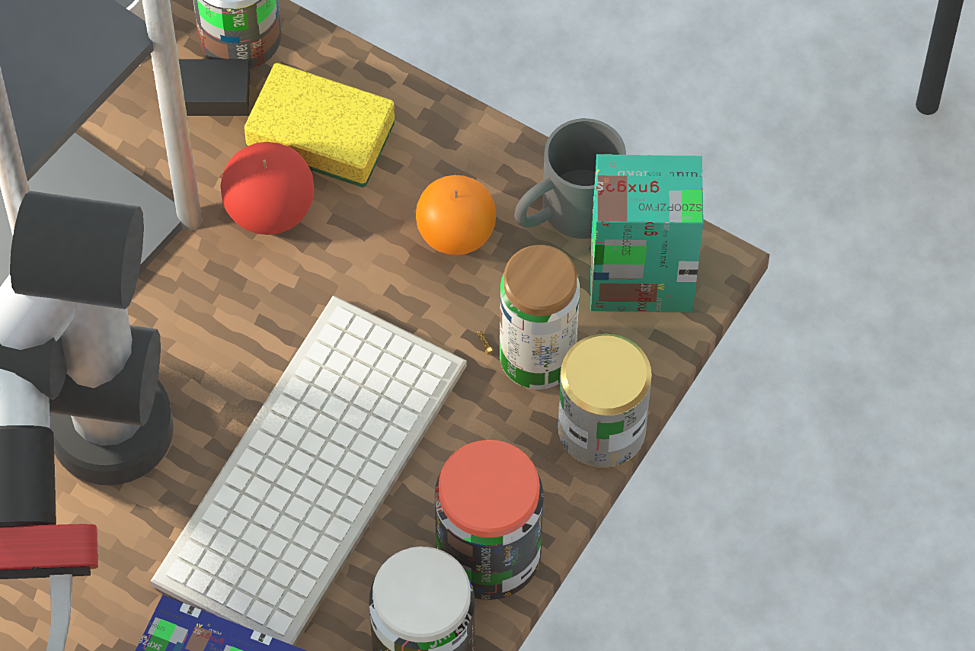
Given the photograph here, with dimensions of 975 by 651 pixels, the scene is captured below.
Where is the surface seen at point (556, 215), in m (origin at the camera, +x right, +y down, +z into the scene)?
(0.059, -0.095, 2.941)

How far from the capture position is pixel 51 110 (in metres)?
2.661

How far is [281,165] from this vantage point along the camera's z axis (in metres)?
2.908

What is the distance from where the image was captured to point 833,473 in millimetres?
3878

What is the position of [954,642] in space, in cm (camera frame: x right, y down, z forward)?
(51.7, 35.1, 378.5)

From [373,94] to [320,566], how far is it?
0.440m

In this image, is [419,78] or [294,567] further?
[419,78]

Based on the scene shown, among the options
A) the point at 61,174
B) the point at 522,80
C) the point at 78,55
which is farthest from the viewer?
the point at 522,80

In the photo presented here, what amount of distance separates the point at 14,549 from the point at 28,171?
11.49 inches

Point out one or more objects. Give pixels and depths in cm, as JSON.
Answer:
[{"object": "jar", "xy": [490, 516], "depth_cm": 268.8}]

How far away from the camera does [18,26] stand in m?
2.696

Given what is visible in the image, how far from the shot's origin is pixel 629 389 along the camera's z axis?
2.770 metres

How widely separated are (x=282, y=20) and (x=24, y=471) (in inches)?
23.19

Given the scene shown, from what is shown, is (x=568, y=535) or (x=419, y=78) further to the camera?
(x=419, y=78)

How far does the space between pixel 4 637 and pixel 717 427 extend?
4.271 ft

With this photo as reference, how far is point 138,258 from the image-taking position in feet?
8.643

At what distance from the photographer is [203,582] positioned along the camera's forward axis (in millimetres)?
2793

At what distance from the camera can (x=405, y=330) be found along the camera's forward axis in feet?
9.573
